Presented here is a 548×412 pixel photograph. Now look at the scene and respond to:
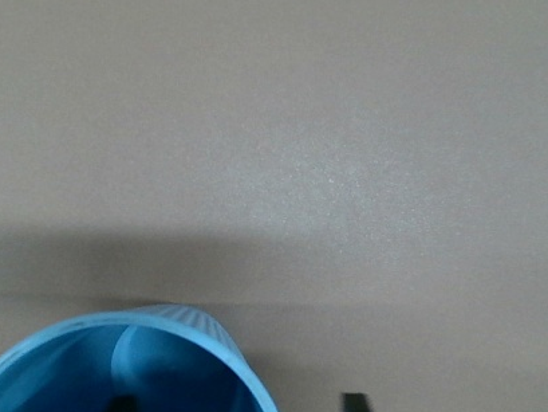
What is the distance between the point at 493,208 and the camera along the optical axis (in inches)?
8.76

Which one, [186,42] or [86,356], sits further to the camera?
[186,42]

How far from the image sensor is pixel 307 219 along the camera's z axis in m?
0.218

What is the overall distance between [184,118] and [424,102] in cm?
10.1

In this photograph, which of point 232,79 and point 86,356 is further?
point 232,79

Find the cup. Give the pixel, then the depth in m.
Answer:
[205,393], 0.213 m

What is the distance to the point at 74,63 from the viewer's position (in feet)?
0.700

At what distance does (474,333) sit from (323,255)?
0.243 ft

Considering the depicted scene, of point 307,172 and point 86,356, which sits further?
point 307,172

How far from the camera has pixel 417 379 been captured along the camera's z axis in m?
0.218

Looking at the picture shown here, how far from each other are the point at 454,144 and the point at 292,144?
7.0 cm

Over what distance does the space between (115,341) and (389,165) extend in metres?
0.135

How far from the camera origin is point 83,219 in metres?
0.211

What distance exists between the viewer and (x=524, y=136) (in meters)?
0.224

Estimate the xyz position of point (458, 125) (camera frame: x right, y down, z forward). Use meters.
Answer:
(0.079, -0.034, 0.223)

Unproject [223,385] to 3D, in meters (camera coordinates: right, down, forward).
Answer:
(-0.021, 0.075, 0.214)

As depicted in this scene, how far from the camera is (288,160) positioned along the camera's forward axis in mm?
218

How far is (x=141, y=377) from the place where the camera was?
21.1cm
